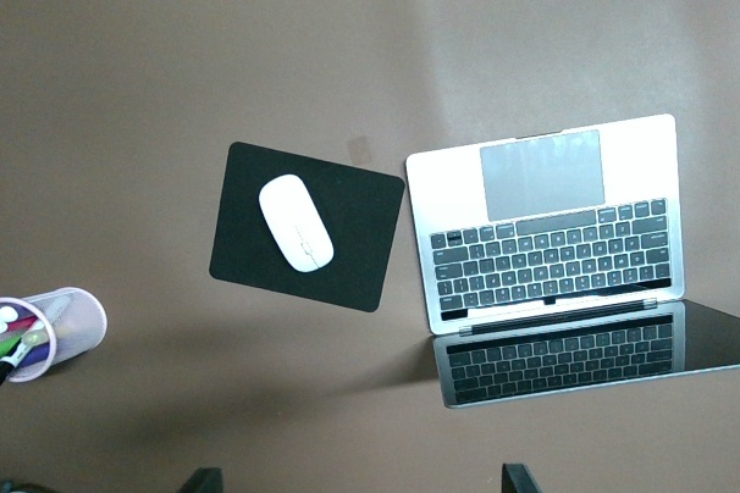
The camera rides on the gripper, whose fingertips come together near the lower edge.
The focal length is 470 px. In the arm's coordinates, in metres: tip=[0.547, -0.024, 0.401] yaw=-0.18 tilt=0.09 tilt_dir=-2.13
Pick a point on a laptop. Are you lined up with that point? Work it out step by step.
Laptop: at (550, 232)
Where the gripper would land: (397, 290)
Gap right in the image ≈ 0.176 m
Gap up in the image ≈ 0.065 m
Image right, in the arm's axes = (cos(yaw), sin(yaw)) = (cos(-0.18), sin(-0.18)) = (0.984, -0.179)
Image up, in the arm's axes = (-sin(yaw), cos(yaw)) = (0.179, 0.984)
Move = gap right × image right + gap up × image up = 0.176 × (0.984, -0.179) + 0.065 × (0.179, 0.984) = (0.185, 0.032) m
New position = tip + move = (0.547, -0.024) + (0.185, 0.032) = (0.732, 0.008) m
Distance to move = √(0.185² + 0.032²) = 0.188 m
Lined up (within 0.02 m)? 0.188 ≥ 0.02, so no
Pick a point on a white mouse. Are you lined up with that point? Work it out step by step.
White mouse: at (288, 208)
Where the gripper would land: (397, 290)
Gap right in the image ≈ -0.119 m
Gap up in the image ≈ 0.098 m
Image right, in the arm's axes = (cos(yaw), sin(yaw)) = (cos(-0.18), sin(-0.18)) = (0.984, -0.179)
Image up, in the arm's axes = (-sin(yaw), cos(yaw)) = (0.179, 0.984)
Move = gap right × image right + gap up × image up = -0.119 × (0.984, -0.179) + 0.098 × (0.179, 0.984) = (-0.100, 0.118) m
New position = tip + move = (0.547, -0.024) + (-0.100, 0.118) = (0.447, 0.094) m
Distance to move = √((-0.100)² + 0.118²) = 0.155 m
Lined up (within 0.02 m)? 0.155 ≥ 0.02, so no
